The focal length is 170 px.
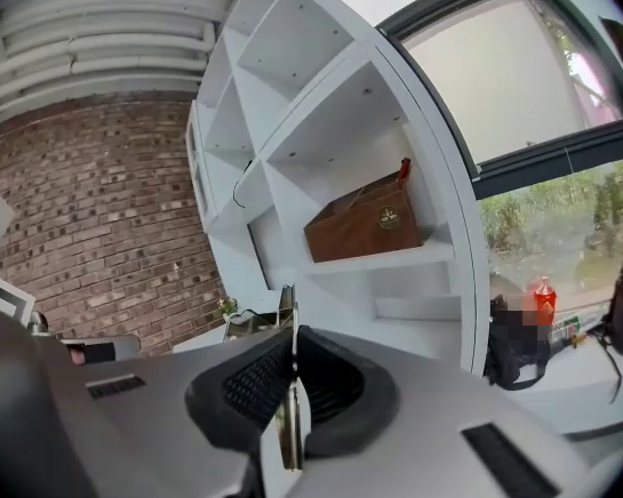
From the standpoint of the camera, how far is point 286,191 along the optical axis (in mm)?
342

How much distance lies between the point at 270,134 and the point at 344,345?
1.160 feet

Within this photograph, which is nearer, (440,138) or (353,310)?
(440,138)

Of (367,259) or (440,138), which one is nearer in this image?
(440,138)

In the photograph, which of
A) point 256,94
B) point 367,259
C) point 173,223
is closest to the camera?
point 367,259

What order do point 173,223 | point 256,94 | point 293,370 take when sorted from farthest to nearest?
point 173,223
point 256,94
point 293,370

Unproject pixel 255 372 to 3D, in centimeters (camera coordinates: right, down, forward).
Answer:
(-2.5, 5.8, 6.8)

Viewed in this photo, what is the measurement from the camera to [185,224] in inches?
33.92

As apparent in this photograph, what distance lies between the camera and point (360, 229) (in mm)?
237

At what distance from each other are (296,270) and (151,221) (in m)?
0.958

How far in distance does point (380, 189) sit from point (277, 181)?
0.200 meters

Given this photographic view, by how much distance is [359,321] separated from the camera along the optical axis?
0.436 meters

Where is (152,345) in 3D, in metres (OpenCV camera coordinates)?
(-0.826, 0.524, 0.633)

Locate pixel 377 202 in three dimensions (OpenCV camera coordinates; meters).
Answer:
(0.085, -0.058, 0.210)

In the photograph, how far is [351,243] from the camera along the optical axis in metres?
0.253

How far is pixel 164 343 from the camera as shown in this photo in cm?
67.7

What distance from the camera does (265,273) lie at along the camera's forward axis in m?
1.027

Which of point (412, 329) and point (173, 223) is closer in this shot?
point (412, 329)

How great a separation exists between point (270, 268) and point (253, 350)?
0.944 metres

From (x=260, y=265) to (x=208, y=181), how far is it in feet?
1.849

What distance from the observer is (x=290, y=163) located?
14.01 inches

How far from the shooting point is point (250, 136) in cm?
33.5

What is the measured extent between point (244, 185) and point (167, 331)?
0.900 metres
